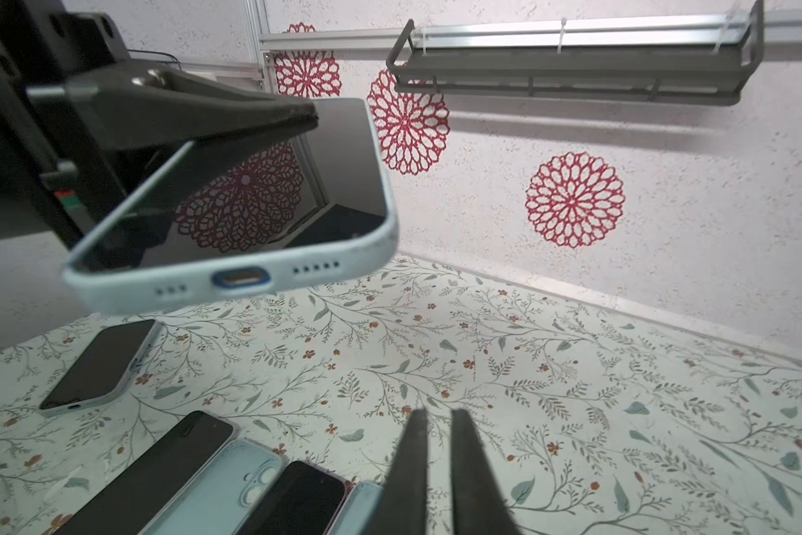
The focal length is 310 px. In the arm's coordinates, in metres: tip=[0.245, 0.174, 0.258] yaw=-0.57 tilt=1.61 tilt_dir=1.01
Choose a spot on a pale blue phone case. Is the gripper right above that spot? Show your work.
Pale blue phone case: pixel (230, 279)
Spot straight below the gripper: below the image
Gap right in the image ≈ -0.046 m
Gap up in the image ≈ -0.004 m
Image right, in the arm's axes = (cos(yaw), sin(yaw)) = (cos(-0.57), sin(-0.57)) = (0.842, -0.540)
Image up, in the arm's axes = (-sin(yaw), cos(yaw)) = (0.540, 0.842)
Move = gap right * image right + gap up * image up = -0.046 * (0.842, -0.540) + (-0.004) * (0.540, 0.842) = (-0.041, 0.021) m
New position = tip + move = (0.245, 0.174) + (-0.041, 0.021) = (0.204, 0.195) m
Length of the move = sqrt((-0.041)^2 + 0.021^2) = 0.046 m
Lined up (within 0.02 m)? 0.046 >= 0.02, so no
